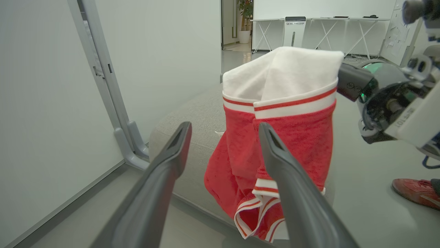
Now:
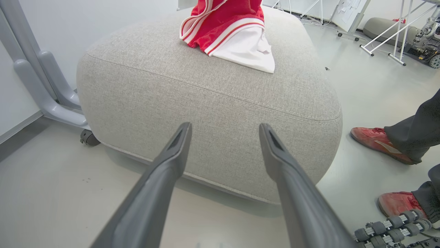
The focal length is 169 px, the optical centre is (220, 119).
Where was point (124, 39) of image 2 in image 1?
[176, 121]
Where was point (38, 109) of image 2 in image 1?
[123, 158]
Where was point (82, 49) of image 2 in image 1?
[152, 116]
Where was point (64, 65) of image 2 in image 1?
[141, 128]
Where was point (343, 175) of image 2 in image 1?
[377, 233]
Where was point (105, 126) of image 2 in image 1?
hidden
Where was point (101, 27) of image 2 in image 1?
[165, 100]
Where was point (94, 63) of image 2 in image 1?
[159, 136]
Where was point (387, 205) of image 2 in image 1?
out of view
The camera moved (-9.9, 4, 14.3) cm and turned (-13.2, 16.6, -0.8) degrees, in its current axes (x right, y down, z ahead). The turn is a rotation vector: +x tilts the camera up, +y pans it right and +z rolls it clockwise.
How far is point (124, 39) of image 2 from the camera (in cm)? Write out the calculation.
In image 1: (176, 121)
Lens distortion: small
Without the rotation = (176, 121) rotated by (13.2, -16.6, 0.8) degrees = (116, 78)
Disparity in y = 78 - 39 = 39 px
Pixels from centre = 78 - 119 = -41 px
Depth = (focal length * move down - pixels from centre * move ahead) / disparity = (169 * 4 - (-41) * 14.3) / 39 = (676 - (-586.3)) / 39 = 1262.3 / 39 = 32.4 cm
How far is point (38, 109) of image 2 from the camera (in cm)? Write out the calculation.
In image 1: (123, 158)
Lens distortion: too large to triangulate
Estimated depth: about 48.0 cm
